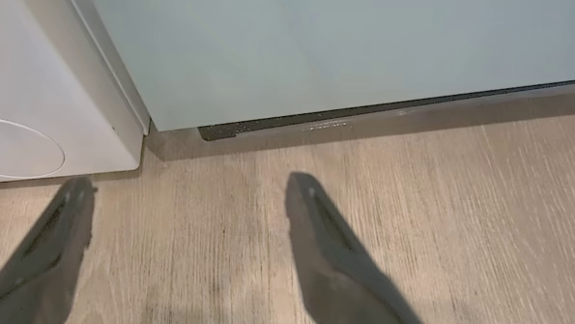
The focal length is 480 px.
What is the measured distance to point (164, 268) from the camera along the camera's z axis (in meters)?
0.417

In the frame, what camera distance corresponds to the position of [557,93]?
490mm

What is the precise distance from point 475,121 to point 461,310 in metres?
0.177

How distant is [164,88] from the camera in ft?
1.091

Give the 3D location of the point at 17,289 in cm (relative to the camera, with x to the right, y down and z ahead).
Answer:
(-4.1, 2.0, 6.8)

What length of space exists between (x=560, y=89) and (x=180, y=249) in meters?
0.380

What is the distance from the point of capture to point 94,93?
1.087ft

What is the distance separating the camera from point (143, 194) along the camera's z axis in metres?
0.454

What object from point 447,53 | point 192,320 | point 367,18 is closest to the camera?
point 367,18

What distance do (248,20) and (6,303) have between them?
0.802ft

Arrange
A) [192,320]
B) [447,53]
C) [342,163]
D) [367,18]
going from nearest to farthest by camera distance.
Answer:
[367,18], [447,53], [192,320], [342,163]

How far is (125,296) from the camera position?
407 mm

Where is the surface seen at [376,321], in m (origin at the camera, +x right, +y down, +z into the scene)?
(0.012, 0.022, 0.072)

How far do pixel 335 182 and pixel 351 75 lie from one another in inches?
5.21

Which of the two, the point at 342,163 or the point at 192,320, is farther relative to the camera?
the point at 342,163

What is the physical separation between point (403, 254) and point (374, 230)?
0.029 meters

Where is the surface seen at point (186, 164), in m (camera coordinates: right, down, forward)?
(-0.101, 0.005, 0.468)

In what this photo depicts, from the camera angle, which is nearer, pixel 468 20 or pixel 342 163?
pixel 468 20

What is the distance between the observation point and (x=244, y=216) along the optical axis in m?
0.438

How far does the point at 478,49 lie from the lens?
341 millimetres

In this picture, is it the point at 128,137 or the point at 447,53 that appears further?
the point at 128,137

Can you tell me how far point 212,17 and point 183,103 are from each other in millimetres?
95

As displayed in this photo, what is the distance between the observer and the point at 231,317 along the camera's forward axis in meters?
0.396
